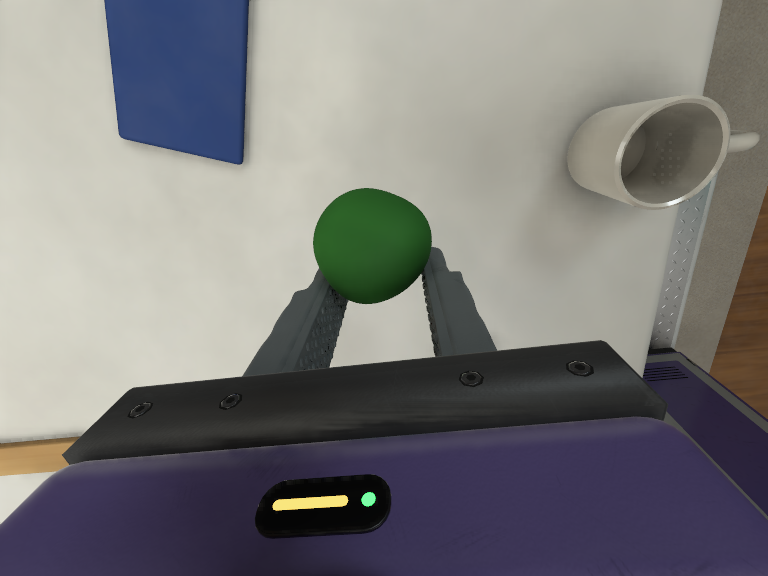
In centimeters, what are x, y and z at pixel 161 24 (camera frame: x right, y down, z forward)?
(-15.8, -18.7, 24.1)

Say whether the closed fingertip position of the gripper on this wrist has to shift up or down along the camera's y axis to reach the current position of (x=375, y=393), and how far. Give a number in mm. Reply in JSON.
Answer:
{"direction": "down", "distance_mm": 29}

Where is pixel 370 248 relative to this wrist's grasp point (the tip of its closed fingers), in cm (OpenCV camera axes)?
(-0.5, -0.7, -5.7)

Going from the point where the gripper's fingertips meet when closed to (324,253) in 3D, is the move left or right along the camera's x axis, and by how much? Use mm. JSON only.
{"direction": "left", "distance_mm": 24}

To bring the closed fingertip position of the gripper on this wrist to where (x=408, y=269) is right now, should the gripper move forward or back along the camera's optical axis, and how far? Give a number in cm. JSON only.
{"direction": "back", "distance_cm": 5.2}

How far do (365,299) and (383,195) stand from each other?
43 mm

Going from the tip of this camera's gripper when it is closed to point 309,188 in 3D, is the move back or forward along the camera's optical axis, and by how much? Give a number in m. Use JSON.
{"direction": "forward", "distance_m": 0.108}

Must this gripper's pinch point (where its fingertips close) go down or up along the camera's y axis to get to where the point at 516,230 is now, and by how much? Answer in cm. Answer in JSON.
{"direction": "up", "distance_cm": 4.4}

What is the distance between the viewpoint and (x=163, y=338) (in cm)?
36.4

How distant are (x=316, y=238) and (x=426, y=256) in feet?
0.155

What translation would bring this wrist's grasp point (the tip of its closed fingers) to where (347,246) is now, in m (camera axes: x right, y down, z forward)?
(-0.014, -0.009, -0.054)

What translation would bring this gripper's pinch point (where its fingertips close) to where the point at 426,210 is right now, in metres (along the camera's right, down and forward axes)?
(0.038, -0.061, 0.112)

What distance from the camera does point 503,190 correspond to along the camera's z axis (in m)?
0.289

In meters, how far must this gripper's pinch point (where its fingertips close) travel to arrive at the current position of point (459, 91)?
0.171

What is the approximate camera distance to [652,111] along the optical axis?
0.648 feet

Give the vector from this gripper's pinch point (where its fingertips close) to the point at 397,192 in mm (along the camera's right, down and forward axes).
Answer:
(12, -75, 107)

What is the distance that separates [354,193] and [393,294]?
4.5cm

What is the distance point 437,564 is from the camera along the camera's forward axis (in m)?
0.039

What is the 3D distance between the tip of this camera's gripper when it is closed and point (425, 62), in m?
0.177

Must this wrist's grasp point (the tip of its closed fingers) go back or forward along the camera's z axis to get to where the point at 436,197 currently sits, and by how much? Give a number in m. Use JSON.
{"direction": "forward", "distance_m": 0.108}
